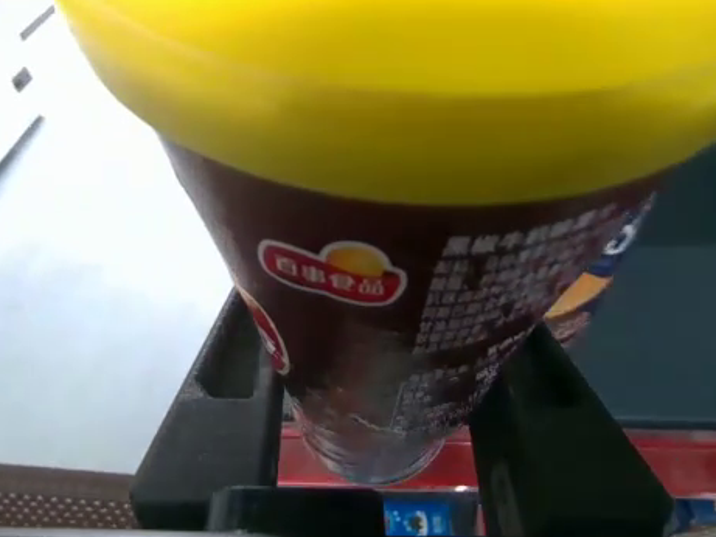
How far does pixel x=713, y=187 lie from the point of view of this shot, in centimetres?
42.3 centimetres

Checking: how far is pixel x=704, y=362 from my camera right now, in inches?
12.4 inches

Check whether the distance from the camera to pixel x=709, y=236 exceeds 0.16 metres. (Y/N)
Y

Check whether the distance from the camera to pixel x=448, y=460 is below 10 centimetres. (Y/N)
N

